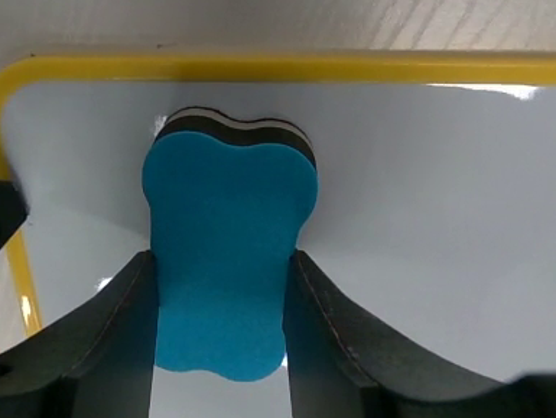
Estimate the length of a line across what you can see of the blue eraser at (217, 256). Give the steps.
Actual size ≈ 7.1 cm
Edge pixels: (199, 371), (239, 121)
Size in the image = sqrt((239 - 199)^2 + (371 - 121)^2) = 253 px
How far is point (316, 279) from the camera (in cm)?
12.0
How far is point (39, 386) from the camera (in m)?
0.063
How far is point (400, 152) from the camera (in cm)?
14.7
